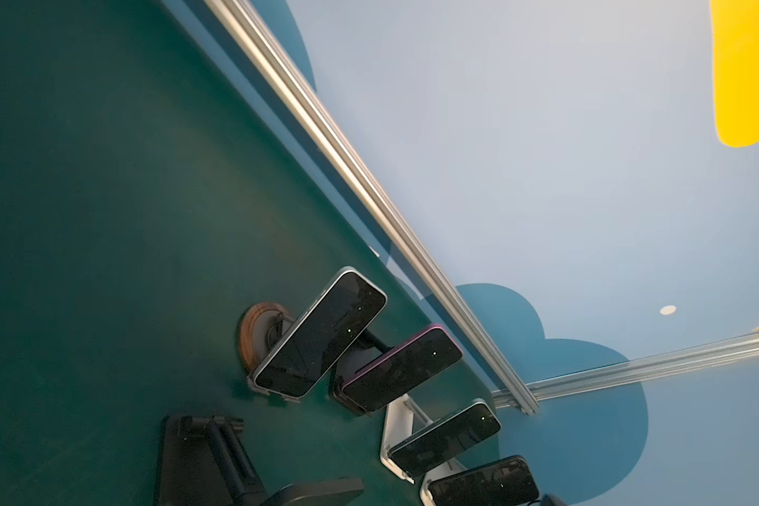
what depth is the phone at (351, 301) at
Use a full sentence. The phone at (351, 301) lies at roughly 33.3 centimeters from the camera.
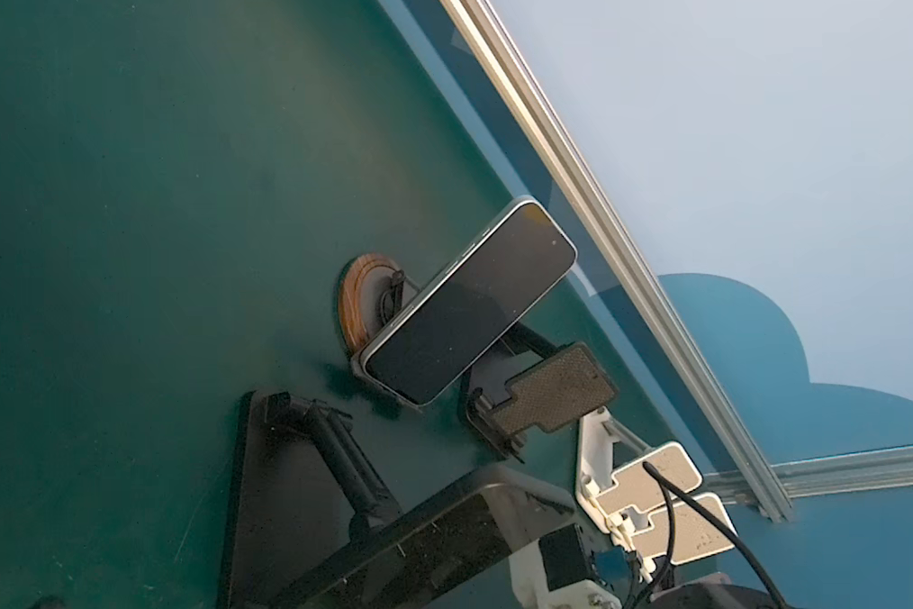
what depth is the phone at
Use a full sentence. The phone lies at roughly 36.8 centimeters from the camera.
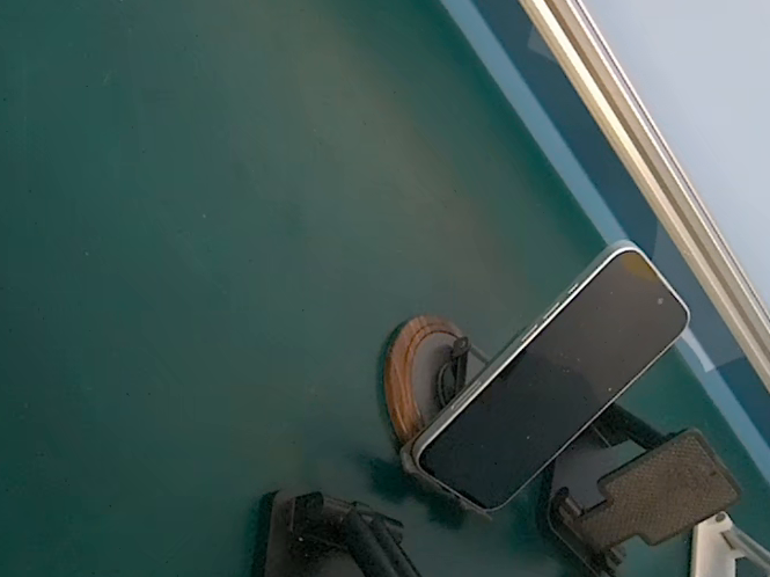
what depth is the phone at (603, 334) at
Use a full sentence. The phone at (603, 334) lies at roughly 37.0 centimeters from the camera.
